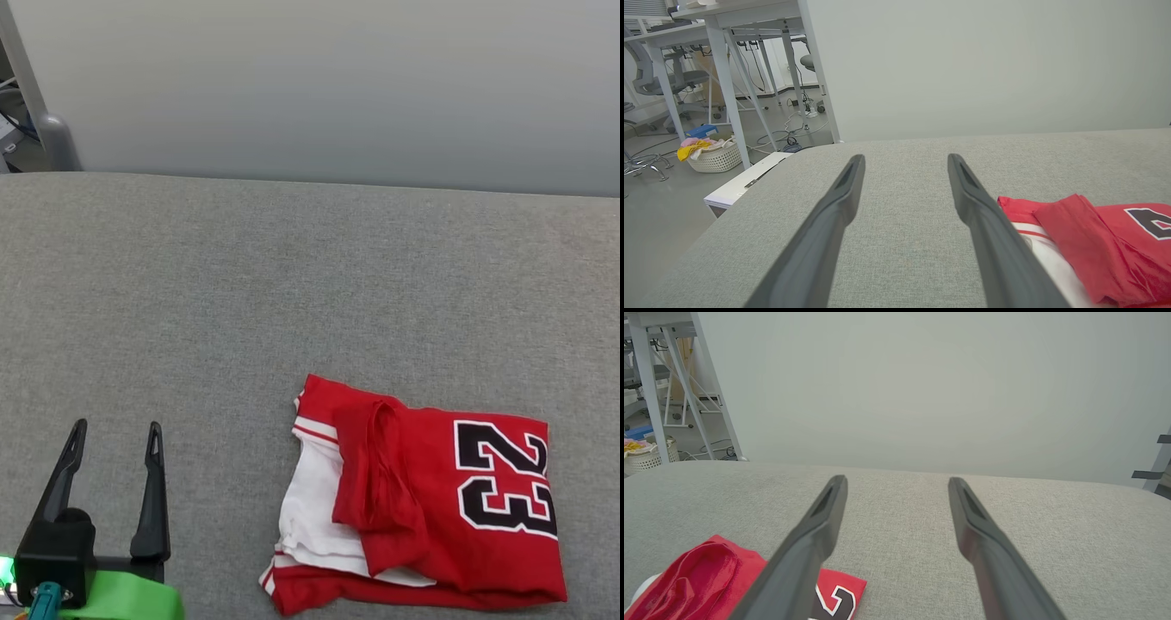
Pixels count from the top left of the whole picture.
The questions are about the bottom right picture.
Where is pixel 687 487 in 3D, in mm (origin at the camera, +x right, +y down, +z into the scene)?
(-382, 39, 442)

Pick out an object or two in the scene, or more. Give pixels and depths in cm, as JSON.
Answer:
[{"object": "garment", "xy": [702, 591], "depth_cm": 21.5}]

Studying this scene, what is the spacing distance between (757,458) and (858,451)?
0.382 meters

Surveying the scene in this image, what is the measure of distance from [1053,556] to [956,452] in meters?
0.420

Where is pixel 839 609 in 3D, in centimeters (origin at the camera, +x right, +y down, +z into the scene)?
(-4.9, 12.0, 21.4)

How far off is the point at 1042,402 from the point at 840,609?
1.934ft

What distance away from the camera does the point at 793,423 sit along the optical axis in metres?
0.757

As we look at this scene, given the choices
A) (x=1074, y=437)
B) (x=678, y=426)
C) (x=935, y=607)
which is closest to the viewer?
(x=935, y=607)

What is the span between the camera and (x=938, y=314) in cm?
54.3

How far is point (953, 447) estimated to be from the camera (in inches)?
26.74

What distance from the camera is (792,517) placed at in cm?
35.1

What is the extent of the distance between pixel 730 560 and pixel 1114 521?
18.30 inches

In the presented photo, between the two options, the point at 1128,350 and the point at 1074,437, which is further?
the point at 1074,437

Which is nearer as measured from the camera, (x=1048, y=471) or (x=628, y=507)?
(x=628, y=507)

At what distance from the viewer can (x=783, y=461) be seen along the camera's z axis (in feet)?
2.748

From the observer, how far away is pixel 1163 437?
563mm

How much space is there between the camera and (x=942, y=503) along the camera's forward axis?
38.2 centimetres

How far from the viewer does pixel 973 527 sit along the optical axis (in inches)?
3.24
